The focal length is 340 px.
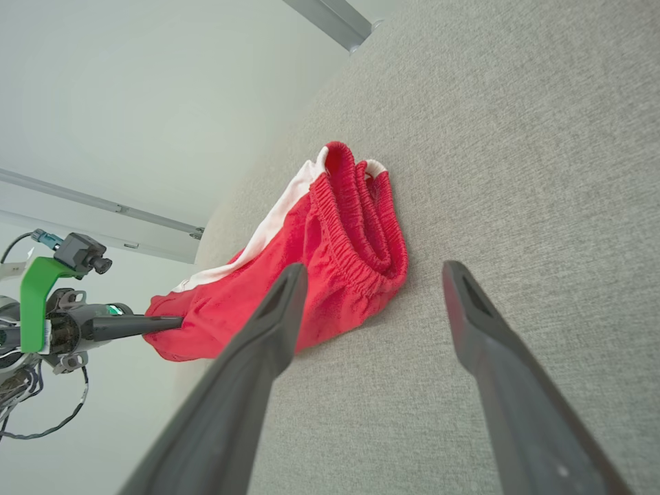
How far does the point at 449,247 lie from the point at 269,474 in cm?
26.2

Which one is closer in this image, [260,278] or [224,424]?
[224,424]

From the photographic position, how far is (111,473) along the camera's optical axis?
0.957 metres

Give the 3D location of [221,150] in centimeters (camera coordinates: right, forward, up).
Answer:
(-30.8, 101.0, 27.7)

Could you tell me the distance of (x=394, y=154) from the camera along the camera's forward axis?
0.252 m

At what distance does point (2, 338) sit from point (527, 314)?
0.461m

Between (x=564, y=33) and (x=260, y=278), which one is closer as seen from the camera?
(x=564, y=33)

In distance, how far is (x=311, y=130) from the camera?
40.2 centimetres

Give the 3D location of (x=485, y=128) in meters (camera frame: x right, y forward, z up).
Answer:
(0.091, 0.190, 0.070)

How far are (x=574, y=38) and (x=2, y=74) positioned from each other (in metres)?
1.117

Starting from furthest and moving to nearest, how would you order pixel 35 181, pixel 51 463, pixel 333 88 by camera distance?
pixel 35 181 > pixel 51 463 > pixel 333 88

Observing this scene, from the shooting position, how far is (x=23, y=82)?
2.705ft

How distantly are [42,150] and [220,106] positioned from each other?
60.7cm

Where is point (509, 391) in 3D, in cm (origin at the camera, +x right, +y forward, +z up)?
(3.7, 6.7, -3.0)

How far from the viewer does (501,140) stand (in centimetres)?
18.0

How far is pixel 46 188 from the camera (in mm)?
1216

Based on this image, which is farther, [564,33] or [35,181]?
[35,181]

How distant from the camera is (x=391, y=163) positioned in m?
0.251

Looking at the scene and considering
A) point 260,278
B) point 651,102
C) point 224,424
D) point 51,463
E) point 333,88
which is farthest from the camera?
point 51,463

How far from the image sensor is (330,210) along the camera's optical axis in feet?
0.696

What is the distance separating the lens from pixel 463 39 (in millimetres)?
227

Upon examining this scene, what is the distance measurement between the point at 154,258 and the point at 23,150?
1.551ft

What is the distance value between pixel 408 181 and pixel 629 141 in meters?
0.125
